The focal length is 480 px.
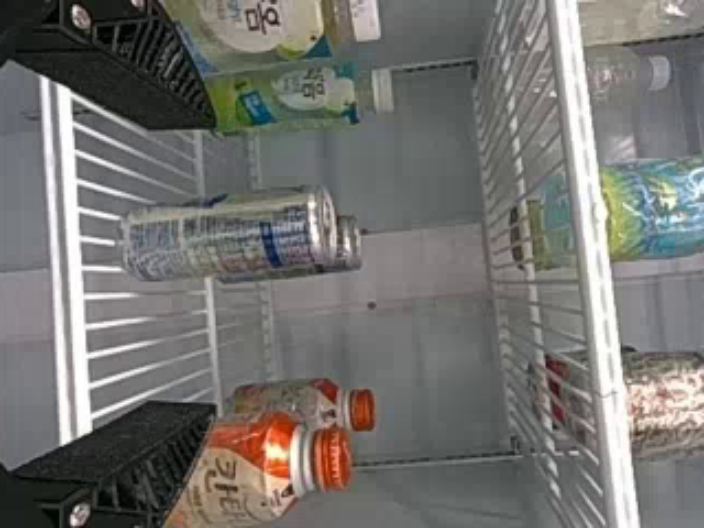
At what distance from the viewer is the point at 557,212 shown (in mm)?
292

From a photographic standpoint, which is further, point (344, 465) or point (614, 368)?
point (344, 465)

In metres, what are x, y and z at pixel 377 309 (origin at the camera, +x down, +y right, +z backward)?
(0.055, 0.032, -0.587)

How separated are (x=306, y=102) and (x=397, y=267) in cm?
22.9

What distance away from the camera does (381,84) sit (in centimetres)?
43.8

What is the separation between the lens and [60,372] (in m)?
0.27

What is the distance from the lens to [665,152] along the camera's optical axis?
0.55m

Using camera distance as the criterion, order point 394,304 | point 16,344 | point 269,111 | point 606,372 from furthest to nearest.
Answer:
point 16,344 > point 394,304 > point 269,111 > point 606,372

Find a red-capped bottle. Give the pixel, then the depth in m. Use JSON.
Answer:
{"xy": [689, 401], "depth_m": 0.264}

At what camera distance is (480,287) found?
562 millimetres

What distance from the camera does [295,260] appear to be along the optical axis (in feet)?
1.04

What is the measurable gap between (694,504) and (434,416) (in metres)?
0.27

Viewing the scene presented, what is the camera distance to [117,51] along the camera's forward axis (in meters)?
0.12

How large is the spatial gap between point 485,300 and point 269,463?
35.2 centimetres

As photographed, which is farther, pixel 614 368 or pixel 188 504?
pixel 188 504

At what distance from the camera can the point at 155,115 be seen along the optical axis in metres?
0.16

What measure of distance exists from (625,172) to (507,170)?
0.589ft

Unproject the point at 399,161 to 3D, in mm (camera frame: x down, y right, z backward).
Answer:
(-127, 60, -591)
